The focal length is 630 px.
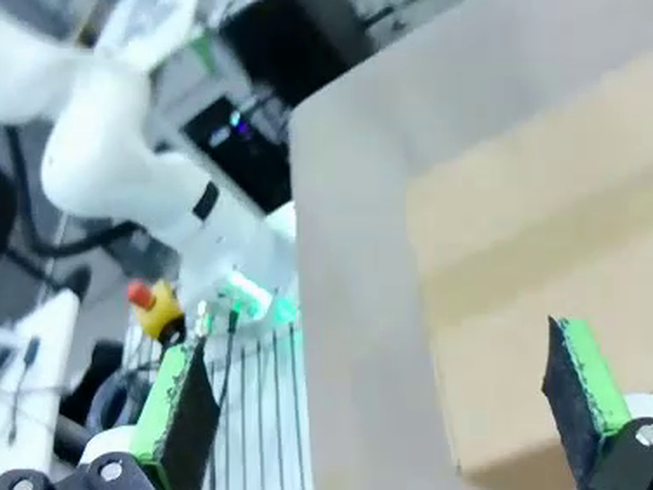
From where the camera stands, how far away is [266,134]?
7.163 feet

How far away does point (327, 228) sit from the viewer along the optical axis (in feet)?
2.31

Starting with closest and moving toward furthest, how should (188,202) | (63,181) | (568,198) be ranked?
1. (568,198)
2. (63,181)
3. (188,202)

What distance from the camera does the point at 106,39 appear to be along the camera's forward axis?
7.258 ft

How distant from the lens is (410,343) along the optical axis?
54.5 cm

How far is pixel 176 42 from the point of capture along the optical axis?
1639 millimetres

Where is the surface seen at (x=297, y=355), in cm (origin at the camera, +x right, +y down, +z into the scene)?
(-3.8, 14.4, 81.7)

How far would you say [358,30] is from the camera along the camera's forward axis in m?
2.31

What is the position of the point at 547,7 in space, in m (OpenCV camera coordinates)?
(0.268, -0.285, 0.696)

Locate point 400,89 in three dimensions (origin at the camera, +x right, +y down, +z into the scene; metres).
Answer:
(0.093, -0.195, 0.776)

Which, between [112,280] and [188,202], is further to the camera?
[112,280]

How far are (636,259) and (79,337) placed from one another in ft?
8.82

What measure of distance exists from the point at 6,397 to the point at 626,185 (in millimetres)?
985

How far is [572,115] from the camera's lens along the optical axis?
1.423 ft

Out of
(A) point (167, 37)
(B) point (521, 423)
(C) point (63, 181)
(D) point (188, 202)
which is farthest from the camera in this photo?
(A) point (167, 37)

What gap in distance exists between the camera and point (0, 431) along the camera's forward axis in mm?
915

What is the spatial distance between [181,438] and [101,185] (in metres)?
0.62

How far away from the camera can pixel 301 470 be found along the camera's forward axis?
71.6 centimetres

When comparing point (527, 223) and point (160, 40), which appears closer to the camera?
point (527, 223)

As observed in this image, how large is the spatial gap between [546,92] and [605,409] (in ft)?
1.88

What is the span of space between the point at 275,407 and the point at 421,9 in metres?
2.18

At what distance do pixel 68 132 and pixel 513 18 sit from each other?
55.1 cm

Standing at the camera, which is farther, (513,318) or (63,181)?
(63,181)
